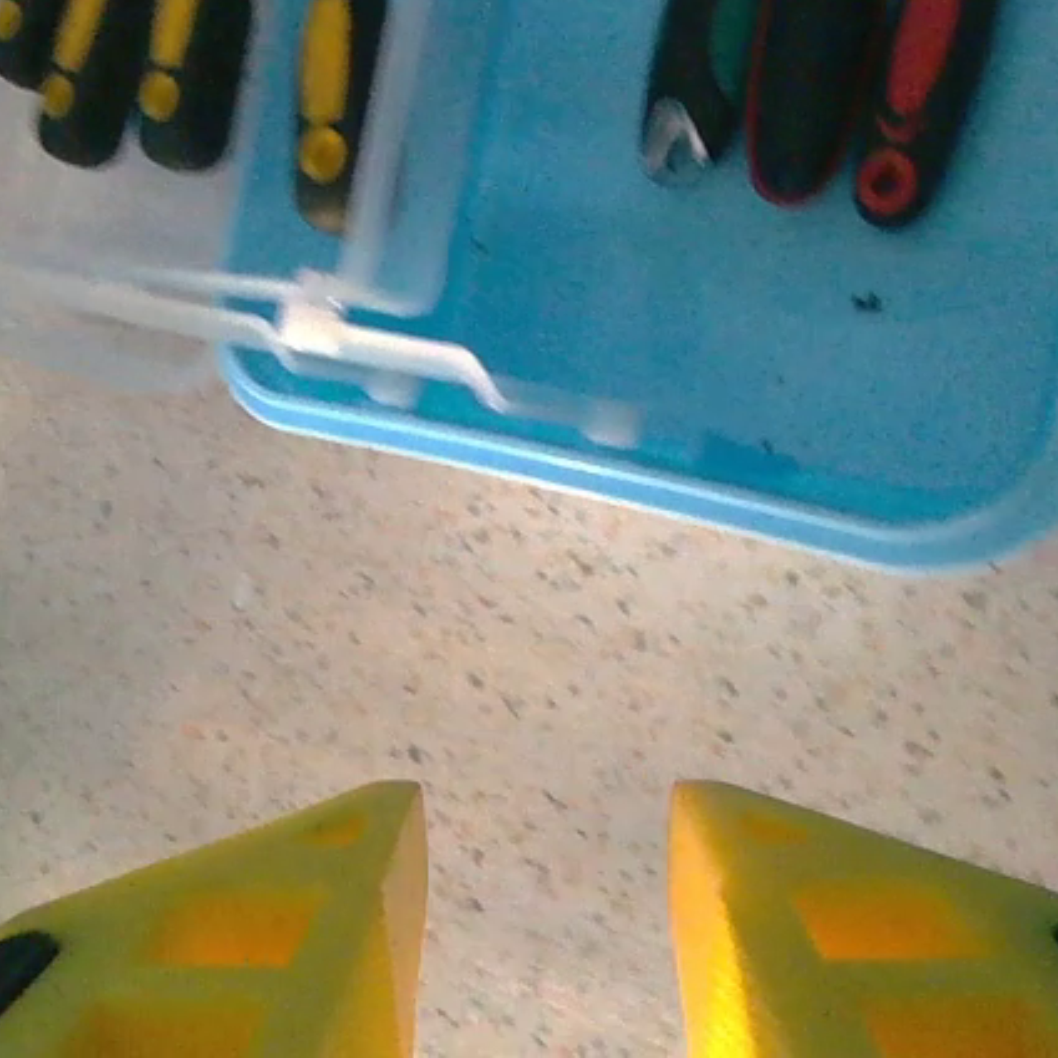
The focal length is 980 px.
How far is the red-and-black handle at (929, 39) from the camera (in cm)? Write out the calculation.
Actual size ≈ 1.8 cm
Edges: (891, 29), (987, 56)
Size in pixels = √((987 − 891)² + (56 − 29)²) = 100 px
Distance from the camera = focal length × actual size ÷ size in pixels = 980 × 1.8 ÷ 100 = 17.6 cm
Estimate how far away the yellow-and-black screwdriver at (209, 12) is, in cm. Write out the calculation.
Actual size ≈ 1.6 cm
Edges: (158, 3), (249, 20)
Size in pixels = √((249 − 158)² + (20 − 3)²) = 93 px
Distance from the camera = focal length × actual size ÷ size in pixels = 980 × 1.6 ÷ 93 = 16.9 cm
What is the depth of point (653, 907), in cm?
21.3
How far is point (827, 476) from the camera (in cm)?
19.9
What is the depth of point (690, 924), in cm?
8.2
